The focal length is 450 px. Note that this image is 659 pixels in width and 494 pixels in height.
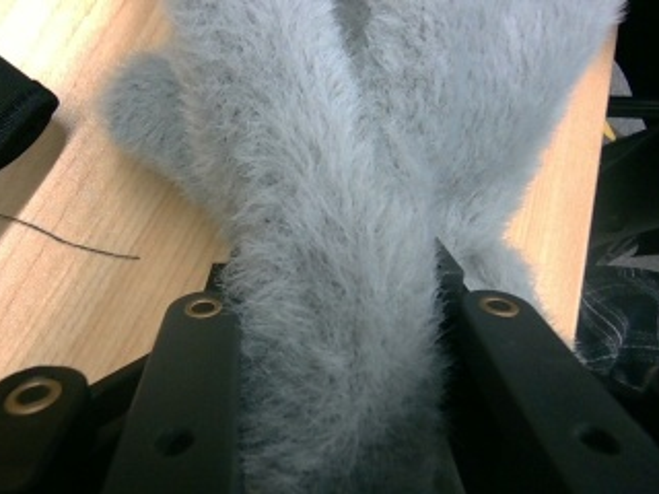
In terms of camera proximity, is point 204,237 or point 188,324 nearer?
point 188,324

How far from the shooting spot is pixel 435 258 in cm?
8.9

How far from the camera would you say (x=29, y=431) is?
0.050 metres

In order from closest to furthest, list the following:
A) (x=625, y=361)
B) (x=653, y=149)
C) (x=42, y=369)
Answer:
(x=42, y=369) < (x=625, y=361) < (x=653, y=149)

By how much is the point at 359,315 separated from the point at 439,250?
0.081ft

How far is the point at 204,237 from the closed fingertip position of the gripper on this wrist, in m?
0.037

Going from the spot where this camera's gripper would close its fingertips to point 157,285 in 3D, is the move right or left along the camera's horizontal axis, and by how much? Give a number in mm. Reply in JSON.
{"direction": "left", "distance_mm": 45}

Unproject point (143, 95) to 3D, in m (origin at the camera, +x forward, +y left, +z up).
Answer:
(0.098, 0.042, 0.034)

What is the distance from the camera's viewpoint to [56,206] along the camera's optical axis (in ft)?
0.343

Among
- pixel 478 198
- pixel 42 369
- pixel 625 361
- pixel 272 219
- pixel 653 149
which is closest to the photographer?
pixel 42 369

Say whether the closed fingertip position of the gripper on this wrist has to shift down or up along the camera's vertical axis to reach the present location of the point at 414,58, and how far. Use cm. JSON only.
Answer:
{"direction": "up", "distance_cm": 4.0}

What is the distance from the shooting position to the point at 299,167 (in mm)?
84

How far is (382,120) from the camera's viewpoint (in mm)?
91

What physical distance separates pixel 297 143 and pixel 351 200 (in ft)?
0.049

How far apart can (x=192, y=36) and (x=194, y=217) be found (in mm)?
50

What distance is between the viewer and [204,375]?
6.0 cm

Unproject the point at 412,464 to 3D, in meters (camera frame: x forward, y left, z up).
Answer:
(0.076, -0.014, -0.036)

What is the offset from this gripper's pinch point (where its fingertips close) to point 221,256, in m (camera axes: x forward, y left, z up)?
(0.008, 0.031, 0.000)

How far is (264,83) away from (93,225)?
0.058 m

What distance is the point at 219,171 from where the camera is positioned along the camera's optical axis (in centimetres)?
8.8

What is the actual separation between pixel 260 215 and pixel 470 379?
0.047 meters

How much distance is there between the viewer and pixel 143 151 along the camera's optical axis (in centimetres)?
10.1

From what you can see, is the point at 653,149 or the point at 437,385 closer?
the point at 437,385

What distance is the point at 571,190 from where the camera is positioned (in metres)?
0.199

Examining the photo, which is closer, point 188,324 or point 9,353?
point 188,324

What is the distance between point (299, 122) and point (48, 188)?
0.067 meters

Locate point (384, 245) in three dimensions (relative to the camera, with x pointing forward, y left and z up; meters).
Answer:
(0.084, -0.010, 0.000)
